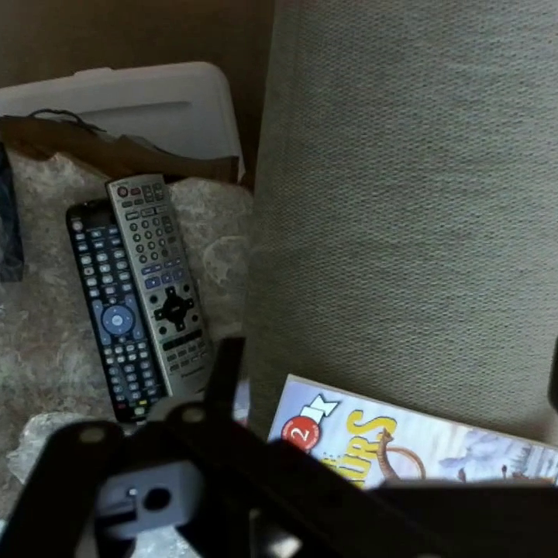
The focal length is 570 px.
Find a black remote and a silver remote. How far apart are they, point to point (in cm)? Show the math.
Black remote: at (136, 384), depth ~ 50.1 cm
Silver remote: at (146, 215), depth ~ 48.5 cm
Offset across the image ~ 14.8 cm
Depth offset = 50.1 - 48.5 = 1.6 cm
Straight-line distance = sqrt(offset across the image**2 + depth offset**2) = sqrt(14.8**2 + 1.6**2) = 14.9 cm
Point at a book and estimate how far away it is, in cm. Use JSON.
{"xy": [380, 442], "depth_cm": 38.3}
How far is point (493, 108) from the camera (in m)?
0.340
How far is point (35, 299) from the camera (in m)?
0.515
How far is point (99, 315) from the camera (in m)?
0.489
